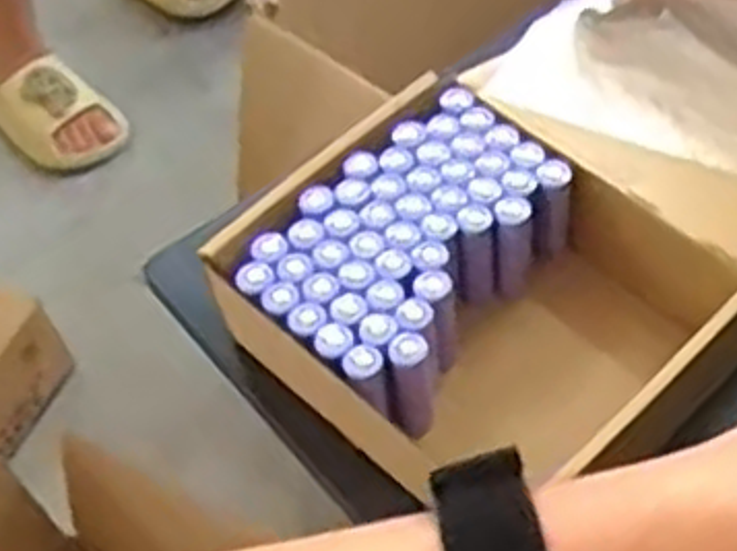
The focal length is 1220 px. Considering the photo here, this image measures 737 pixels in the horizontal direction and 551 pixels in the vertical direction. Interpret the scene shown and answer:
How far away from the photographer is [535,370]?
1.640ft

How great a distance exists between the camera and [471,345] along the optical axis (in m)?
0.516

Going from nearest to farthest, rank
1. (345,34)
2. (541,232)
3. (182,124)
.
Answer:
(541,232), (345,34), (182,124)

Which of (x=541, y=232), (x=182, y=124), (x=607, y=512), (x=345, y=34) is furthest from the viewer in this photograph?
(x=182, y=124)

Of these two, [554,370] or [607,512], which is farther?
[554,370]

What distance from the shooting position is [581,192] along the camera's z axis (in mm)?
479

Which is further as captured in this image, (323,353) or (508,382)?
(508,382)

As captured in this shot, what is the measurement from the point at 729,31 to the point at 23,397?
897 mm

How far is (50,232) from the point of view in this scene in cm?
149.8

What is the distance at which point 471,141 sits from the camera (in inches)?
19.30

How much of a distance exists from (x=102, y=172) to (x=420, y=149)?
1.045m

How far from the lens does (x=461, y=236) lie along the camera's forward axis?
47.0 centimetres

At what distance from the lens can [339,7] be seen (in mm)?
1075

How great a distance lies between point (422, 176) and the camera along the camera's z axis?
484 millimetres

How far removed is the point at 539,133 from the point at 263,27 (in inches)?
21.38

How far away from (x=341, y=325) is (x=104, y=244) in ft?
3.733

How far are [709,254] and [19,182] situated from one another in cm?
115.0

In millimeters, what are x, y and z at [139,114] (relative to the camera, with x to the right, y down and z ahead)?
(-273, -193, 1514)

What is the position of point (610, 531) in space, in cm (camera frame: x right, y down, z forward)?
(5.1, 5.4, 25.2)

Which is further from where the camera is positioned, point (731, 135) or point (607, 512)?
point (731, 135)

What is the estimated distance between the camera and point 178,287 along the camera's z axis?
0.535m

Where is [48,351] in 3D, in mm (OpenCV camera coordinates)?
(-316, 77, 1257)

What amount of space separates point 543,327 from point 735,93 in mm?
144
